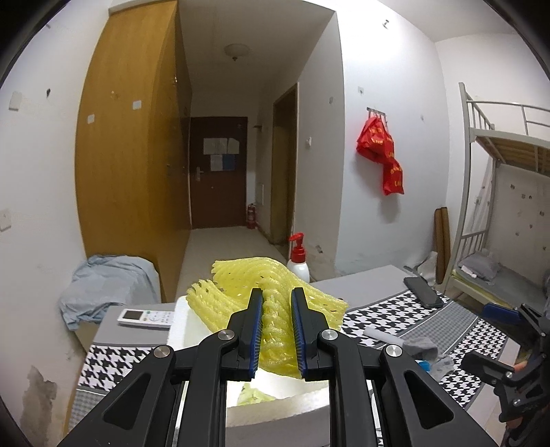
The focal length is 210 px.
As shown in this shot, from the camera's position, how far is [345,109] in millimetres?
1219

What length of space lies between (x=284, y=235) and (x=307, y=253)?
3.351 feet

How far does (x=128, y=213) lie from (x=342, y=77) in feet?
5.709

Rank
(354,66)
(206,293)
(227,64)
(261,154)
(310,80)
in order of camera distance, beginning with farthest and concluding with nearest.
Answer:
(261,154)
(227,64)
(310,80)
(354,66)
(206,293)

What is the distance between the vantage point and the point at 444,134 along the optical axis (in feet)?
5.255

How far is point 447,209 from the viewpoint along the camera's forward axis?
74.26 inches

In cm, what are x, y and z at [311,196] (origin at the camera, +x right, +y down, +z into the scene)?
(30.8, -38.1, 184.8)

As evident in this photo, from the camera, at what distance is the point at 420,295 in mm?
491

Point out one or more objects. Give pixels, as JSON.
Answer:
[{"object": "yellow foam net", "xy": [272, 285]}]

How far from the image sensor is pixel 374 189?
148.1 centimetres

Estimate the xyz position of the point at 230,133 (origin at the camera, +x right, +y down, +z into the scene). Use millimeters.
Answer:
(-826, -1896, 3418)

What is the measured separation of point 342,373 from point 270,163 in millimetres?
3025

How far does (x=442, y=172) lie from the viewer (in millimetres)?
1729

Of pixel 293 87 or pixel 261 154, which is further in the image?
pixel 261 154

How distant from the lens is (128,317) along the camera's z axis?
0.378 meters

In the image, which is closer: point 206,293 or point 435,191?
point 206,293

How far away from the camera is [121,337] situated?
0.329 m

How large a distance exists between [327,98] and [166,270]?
188.2cm
